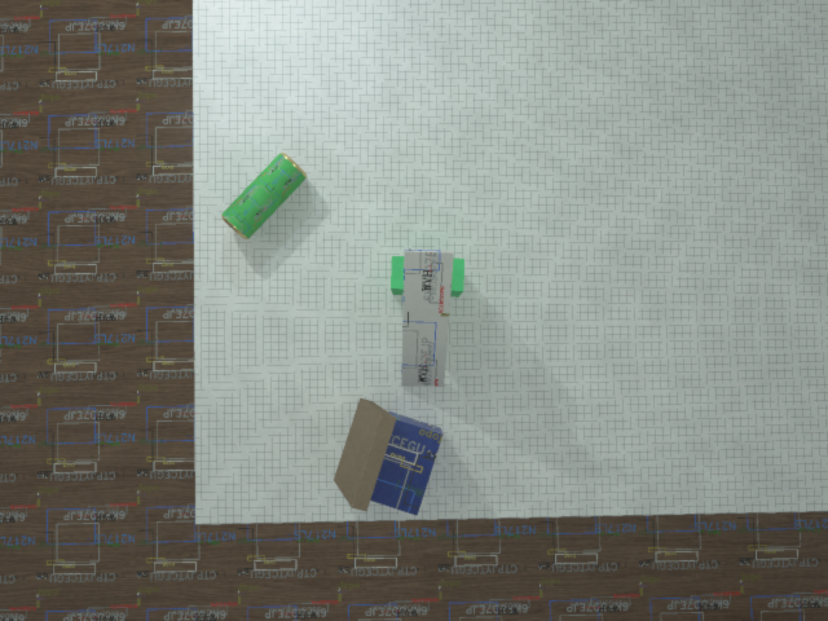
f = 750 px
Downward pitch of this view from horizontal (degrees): 87°
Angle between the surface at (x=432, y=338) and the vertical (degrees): 47°
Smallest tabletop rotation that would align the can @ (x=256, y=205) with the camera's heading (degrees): 43°
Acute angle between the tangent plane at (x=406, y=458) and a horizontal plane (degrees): 0°
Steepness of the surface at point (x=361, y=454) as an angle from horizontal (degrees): 73°
